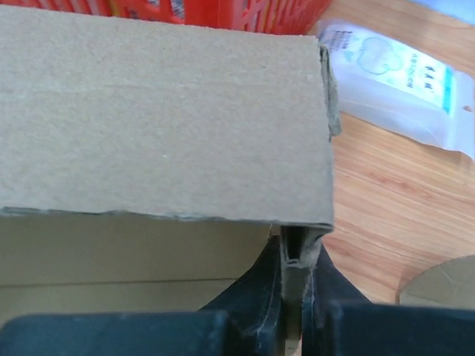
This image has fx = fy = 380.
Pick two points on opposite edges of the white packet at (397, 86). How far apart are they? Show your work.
True span: about 7.6 cm
Endpoints: (382, 127), (413, 48)
Apparent span = sqrt((413 - 382)^2 + (127 - 48)^2) = 85 px
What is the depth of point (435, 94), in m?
0.312
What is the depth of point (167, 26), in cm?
9.4
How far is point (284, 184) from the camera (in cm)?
7.3
